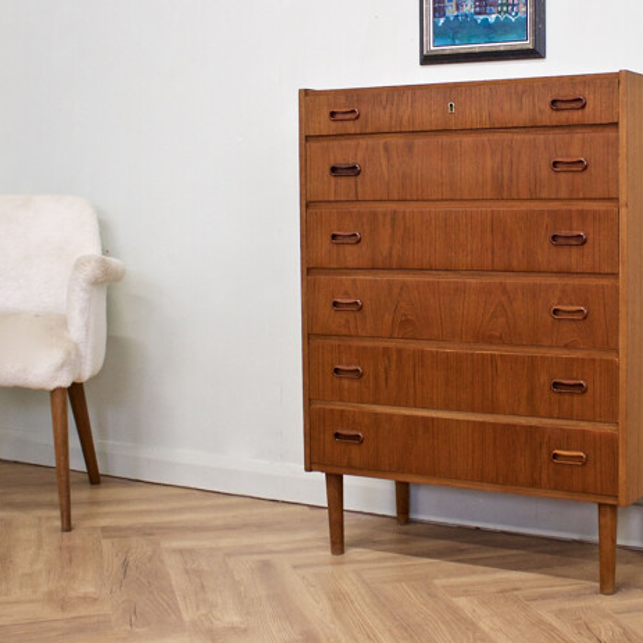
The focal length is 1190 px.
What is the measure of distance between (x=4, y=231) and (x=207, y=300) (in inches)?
26.9

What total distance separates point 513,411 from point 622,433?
10.2 inches

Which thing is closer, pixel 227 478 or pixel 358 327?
pixel 358 327

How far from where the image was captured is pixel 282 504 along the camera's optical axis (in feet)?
11.8

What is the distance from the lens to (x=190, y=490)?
12.3ft

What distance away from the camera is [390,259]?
9.44 feet

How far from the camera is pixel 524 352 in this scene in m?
2.74

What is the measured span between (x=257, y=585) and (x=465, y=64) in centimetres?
149

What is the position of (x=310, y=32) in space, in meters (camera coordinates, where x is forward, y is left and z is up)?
(3.46, 0.03, 0.85)

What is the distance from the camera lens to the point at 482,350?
110 inches

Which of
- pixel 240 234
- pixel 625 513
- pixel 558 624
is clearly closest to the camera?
pixel 558 624

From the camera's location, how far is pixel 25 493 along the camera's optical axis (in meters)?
3.72

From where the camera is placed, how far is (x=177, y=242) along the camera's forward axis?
3794mm

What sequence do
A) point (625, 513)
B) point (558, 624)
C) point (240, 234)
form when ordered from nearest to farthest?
point (558, 624) → point (625, 513) → point (240, 234)

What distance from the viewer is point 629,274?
8.57 ft

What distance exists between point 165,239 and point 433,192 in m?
1.27

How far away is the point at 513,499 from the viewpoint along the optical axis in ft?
10.7

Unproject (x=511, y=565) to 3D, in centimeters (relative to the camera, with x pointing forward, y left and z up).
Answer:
(297, -47, -60)

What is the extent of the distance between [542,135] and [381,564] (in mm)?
1133

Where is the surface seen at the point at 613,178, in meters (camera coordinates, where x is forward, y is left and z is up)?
(2.58, -0.64, 0.31)

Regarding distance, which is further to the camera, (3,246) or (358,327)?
(3,246)

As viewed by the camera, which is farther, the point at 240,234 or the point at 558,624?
the point at 240,234

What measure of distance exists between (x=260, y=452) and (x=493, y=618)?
125 centimetres
